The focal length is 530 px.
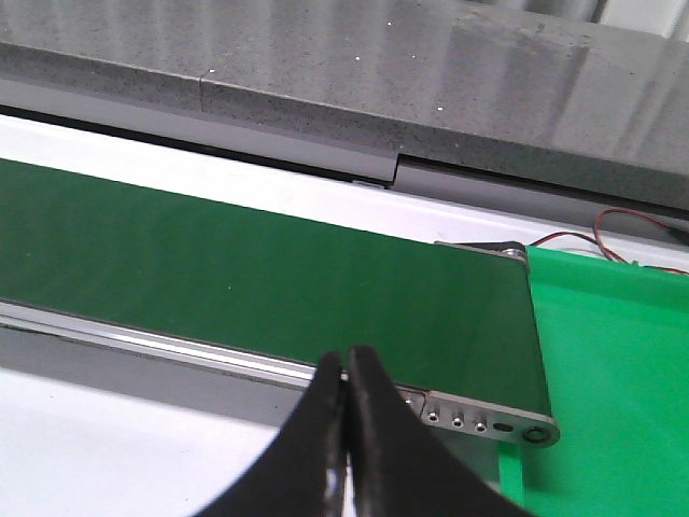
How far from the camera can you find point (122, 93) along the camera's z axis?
0.596m

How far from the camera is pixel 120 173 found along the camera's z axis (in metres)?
0.584

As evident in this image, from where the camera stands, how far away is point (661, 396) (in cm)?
42.9

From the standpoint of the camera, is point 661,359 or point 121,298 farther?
point 661,359

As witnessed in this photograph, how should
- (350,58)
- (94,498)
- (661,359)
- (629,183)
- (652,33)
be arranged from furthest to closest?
(652,33) → (350,58) → (629,183) → (661,359) → (94,498)

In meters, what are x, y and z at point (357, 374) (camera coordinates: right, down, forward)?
(0.003, 0.024, 0.099)

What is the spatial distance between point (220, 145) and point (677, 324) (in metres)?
0.515

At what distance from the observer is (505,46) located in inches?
32.78

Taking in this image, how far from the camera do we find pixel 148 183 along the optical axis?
0.577 metres

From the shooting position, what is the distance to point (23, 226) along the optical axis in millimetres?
394

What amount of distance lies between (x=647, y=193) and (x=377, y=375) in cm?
57.1

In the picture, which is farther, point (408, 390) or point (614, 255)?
point (614, 255)

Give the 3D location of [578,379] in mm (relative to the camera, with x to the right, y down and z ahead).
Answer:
(193, 108, 433)

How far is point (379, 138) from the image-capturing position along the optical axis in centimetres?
58.1

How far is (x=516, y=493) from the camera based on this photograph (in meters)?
0.320

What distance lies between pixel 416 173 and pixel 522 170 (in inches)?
4.59

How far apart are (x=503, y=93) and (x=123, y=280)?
0.514 metres

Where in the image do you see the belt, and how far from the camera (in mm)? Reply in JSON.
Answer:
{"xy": [269, 280], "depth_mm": 381}

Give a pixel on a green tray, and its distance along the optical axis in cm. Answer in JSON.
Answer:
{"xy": [614, 367], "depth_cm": 44.8}

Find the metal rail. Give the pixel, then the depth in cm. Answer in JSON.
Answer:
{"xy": [162, 350], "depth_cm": 33.4}
